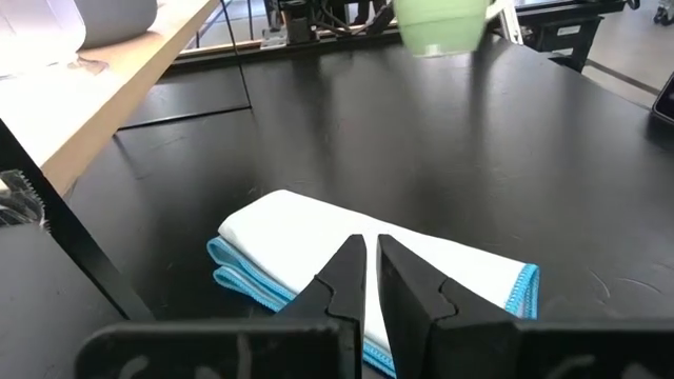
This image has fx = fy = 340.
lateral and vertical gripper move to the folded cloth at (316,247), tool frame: left: 0.027 meters, down: 0.065 meters
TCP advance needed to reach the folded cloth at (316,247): 0.119 meters
